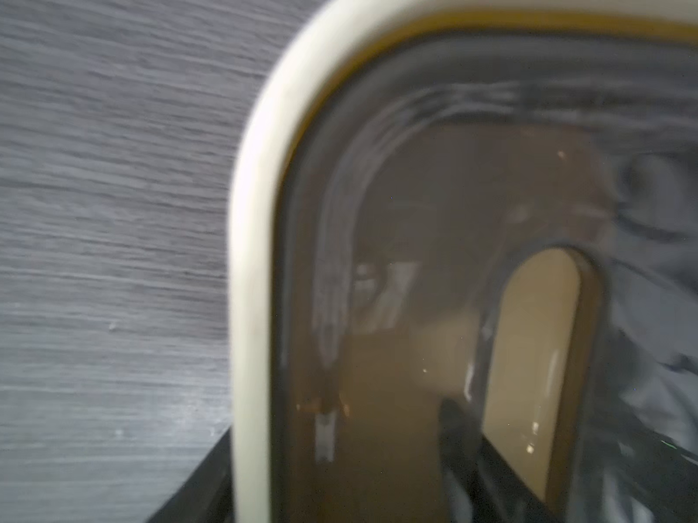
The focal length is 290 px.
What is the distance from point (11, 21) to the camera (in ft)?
0.25

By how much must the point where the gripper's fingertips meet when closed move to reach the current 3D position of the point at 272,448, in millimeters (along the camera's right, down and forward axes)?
(-28, 19, 15)

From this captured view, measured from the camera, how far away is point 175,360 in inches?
4.16

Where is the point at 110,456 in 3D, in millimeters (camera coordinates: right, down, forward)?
(-87, 67, 109)

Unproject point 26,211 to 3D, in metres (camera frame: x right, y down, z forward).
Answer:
(-0.097, -0.014, 0.087)

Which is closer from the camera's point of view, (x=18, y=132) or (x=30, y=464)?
(x=18, y=132)

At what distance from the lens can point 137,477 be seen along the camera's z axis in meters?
0.11

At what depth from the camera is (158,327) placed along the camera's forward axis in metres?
0.10

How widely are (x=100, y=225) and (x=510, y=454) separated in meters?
0.19

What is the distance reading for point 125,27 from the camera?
0.08 m

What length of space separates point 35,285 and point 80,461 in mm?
62

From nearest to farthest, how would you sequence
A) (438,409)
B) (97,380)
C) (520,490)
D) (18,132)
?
1. (520,490)
2. (18,132)
3. (97,380)
4. (438,409)

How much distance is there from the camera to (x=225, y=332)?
107mm

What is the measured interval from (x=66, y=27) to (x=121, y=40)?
1.3 cm

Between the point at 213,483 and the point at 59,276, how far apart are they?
8.0 centimetres

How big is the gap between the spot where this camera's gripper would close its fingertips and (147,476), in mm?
83

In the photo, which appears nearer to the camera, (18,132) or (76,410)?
(18,132)

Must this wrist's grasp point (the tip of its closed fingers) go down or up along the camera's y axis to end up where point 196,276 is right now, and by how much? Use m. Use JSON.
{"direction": "up", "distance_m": 0.043}

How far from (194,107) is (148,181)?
0.086ft

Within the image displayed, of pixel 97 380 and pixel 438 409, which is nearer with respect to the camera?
pixel 97 380

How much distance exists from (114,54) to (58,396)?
0.11 meters

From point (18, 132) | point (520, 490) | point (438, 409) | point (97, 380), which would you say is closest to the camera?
point (520, 490)

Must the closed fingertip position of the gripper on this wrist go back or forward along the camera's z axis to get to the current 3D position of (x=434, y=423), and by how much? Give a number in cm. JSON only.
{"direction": "forward", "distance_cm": 3.4}

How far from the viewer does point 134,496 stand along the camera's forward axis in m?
0.11

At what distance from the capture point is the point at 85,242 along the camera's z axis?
0.09 meters

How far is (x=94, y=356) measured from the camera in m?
0.10

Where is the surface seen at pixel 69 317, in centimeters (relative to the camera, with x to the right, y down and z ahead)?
(-9.2, 1.7, 9.6)
